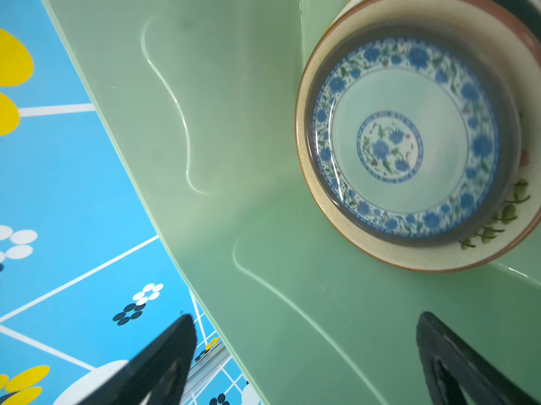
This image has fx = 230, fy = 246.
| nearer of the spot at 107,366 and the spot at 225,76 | spot at 225,76 |
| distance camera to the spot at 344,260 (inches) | 8.1 |
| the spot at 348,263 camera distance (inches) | 8.0 |
